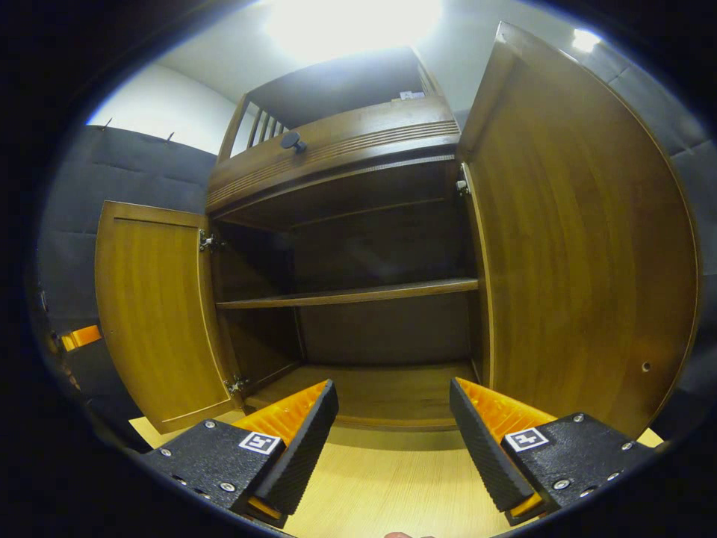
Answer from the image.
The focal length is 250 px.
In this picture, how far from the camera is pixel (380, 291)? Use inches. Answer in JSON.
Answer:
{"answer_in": 12.5}
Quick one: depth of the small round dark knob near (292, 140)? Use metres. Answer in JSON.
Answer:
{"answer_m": 0.339}
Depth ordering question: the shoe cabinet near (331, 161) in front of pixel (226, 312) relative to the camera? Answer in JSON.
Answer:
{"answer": true}
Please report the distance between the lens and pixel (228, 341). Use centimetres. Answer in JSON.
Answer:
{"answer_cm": 45.9}
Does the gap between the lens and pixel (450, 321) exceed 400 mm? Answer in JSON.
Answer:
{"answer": true}
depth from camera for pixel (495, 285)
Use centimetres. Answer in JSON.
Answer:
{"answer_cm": 24.0}
